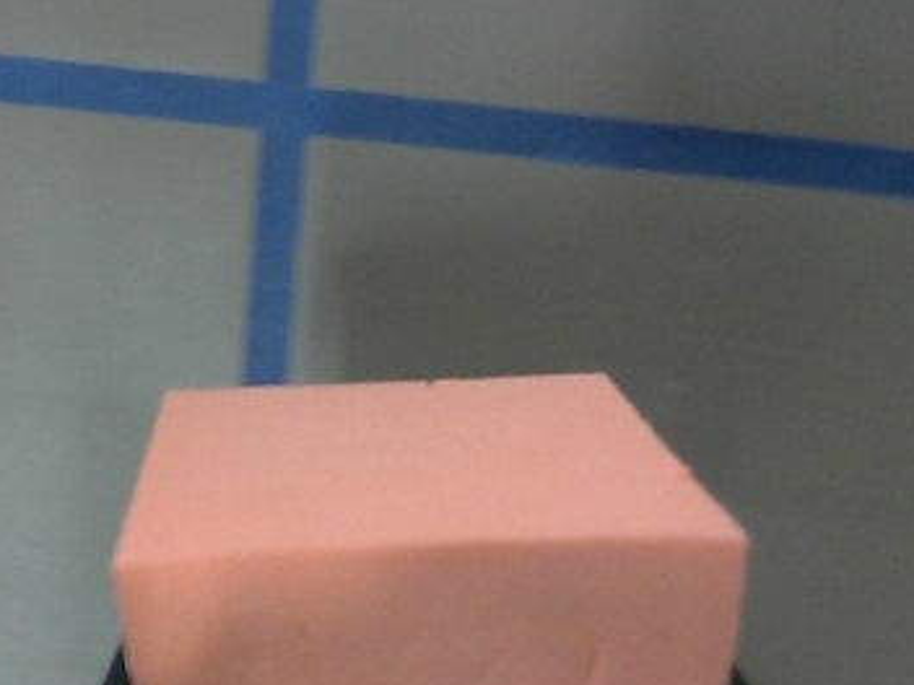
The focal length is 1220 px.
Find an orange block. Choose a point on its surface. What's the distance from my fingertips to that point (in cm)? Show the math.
Where the fingertips would meet: at (412, 656), depth ~ 15.9 cm
Orange block: at (427, 613), depth ~ 12.1 cm
Ahead = object depth - fingertip depth = 12.1 - 15.9 = -3.8 cm
Right of the fingertips ~ -0.1 cm
Down from the fingertips ~ -1.4 cm
Straight-line distance = sqrt(ahead**2 + right**2 + down**2) = sqrt((-3.8)**2 + (-0.1)**2 + (-1.4)**2) = 4.1 cm
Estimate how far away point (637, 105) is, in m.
0.251
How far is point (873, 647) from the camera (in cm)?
26.0
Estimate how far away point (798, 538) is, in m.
0.259
